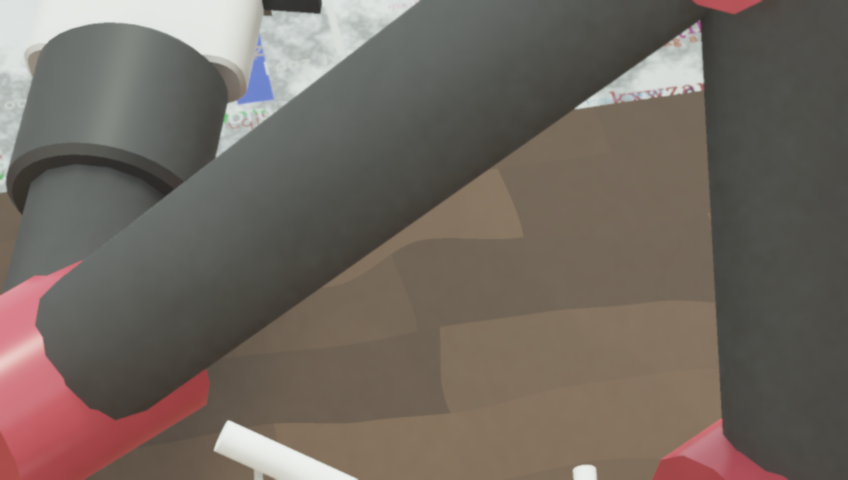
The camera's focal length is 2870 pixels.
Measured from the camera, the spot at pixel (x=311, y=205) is 88 cm away.
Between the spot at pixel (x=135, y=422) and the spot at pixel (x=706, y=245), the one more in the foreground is the spot at pixel (x=135, y=422).
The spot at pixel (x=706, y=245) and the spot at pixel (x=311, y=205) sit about 34 cm from each other.
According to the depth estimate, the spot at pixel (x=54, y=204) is 100 cm from the camera.
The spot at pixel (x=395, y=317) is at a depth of 115 cm.
